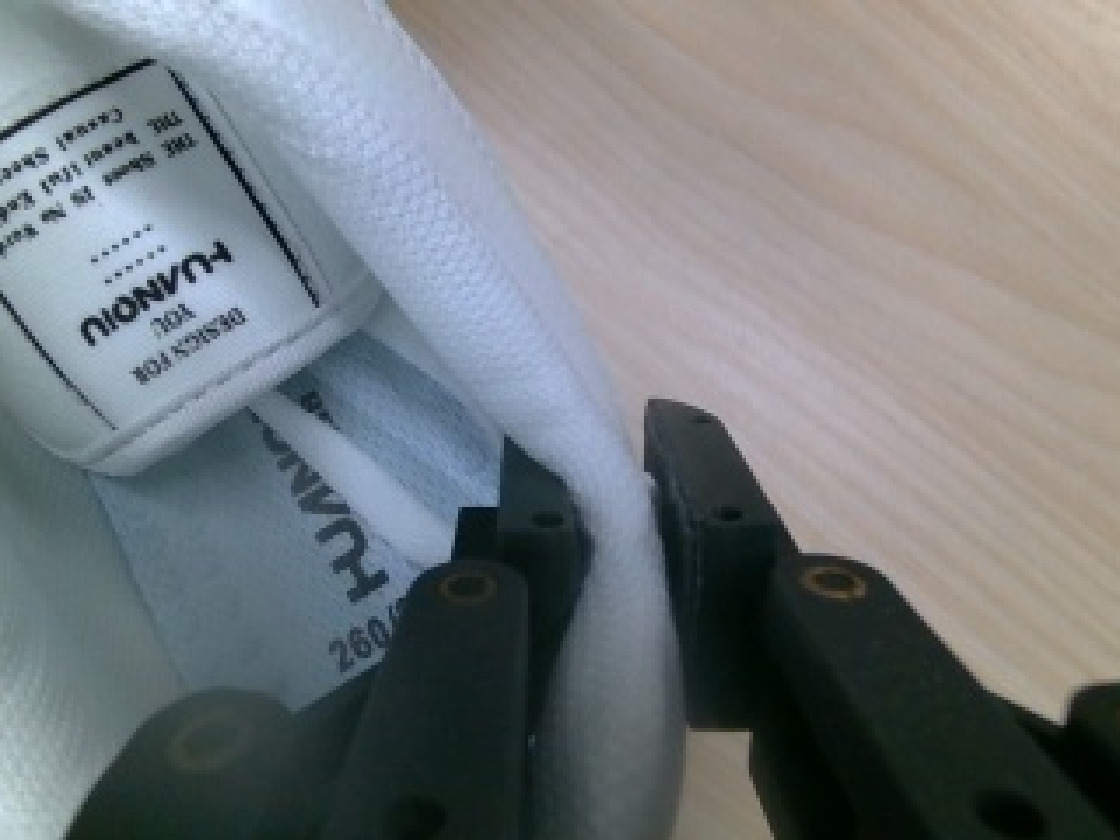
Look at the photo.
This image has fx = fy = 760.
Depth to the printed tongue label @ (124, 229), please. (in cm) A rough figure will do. around 12 cm
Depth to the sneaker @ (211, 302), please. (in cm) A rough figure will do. around 13 cm
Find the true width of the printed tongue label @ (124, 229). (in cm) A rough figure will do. around 5 cm
